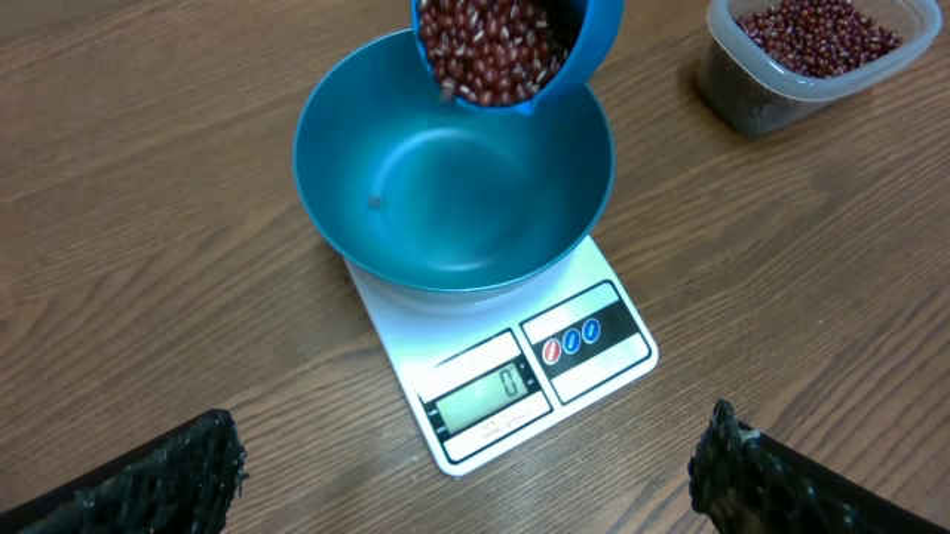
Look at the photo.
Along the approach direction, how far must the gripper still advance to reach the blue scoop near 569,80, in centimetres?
Around 14 centimetres
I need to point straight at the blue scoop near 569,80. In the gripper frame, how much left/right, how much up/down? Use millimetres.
38 millimetres right, 55 millimetres up
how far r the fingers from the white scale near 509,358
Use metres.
Around 0.20 metres
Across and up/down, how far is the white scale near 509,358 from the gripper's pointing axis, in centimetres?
2 centimetres right, 10 centimetres down
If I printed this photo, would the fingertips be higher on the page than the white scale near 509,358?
No
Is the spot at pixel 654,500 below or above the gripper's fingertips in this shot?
Below
